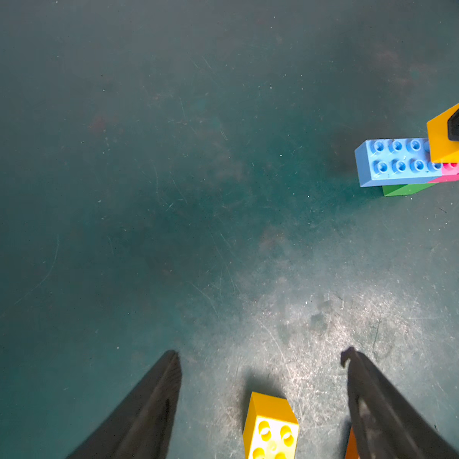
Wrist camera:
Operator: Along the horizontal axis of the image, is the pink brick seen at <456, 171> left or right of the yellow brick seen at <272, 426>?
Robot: right
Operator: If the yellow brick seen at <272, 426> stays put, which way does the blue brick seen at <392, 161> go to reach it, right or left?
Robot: left
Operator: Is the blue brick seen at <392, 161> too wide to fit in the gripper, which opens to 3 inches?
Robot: no
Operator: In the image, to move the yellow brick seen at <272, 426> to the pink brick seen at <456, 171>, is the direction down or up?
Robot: up
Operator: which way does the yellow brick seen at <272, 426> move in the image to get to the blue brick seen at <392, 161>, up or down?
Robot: up
